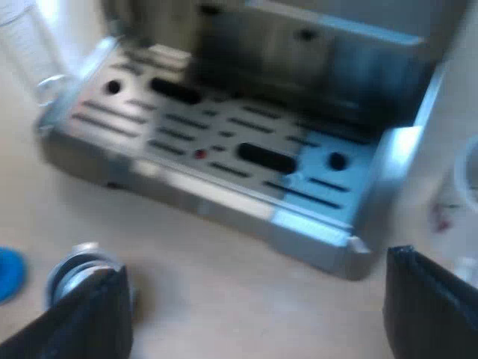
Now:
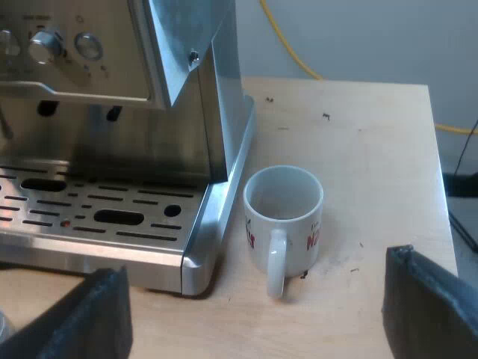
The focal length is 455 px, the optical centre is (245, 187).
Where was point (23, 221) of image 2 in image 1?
[150, 142]
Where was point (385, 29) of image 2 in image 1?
out of view
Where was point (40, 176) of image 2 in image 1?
[170, 76]
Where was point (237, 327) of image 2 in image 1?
hidden
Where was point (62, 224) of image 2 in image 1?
[196, 155]
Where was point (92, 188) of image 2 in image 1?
[235, 108]
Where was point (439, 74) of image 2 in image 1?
out of view
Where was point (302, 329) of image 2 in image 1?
out of view
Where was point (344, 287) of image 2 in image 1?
out of view
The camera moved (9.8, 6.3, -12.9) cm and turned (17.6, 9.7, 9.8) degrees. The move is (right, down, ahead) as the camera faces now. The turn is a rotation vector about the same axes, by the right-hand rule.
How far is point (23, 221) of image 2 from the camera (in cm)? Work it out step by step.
Match in image 1: (150, 142)
Lens distortion: small
With the camera's turn undone = (150, 142) rotated by (-17.6, -9.7, -9.8) degrees = (68, 310)
Parallax in y = 310 - 221 = 89 px
Pixels from centre = 310 - 187 = 123 px
Depth = (focal length * move down - pixels from centre * move ahead) / parallax = (455 * 6.3 - 123 * (-12.9)) / 89 = (2866.5 - (-1586.7)) / 89 = 4453.2 / 89 = 50.0 cm
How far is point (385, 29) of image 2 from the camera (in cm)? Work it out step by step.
Match in image 1: out of view, so can't triangulate
Depth by eye: about 137.6 cm
